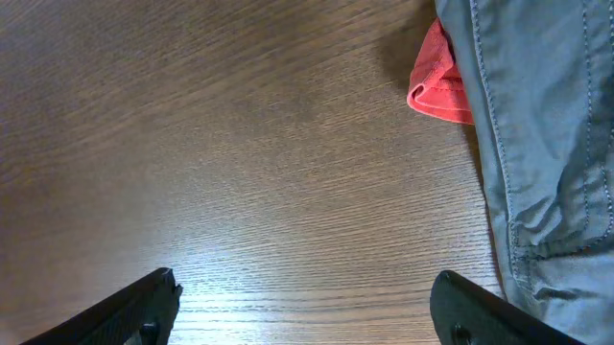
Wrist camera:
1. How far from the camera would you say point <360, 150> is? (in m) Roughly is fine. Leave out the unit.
0.18
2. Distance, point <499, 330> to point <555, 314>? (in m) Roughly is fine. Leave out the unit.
0.12
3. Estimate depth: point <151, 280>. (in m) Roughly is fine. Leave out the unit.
0.08
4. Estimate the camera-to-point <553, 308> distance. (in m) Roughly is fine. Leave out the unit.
0.15
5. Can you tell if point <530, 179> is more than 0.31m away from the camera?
No
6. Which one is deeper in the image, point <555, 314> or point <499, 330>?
point <555, 314>
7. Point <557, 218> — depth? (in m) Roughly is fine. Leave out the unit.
0.14
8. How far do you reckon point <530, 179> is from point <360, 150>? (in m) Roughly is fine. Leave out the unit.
0.08
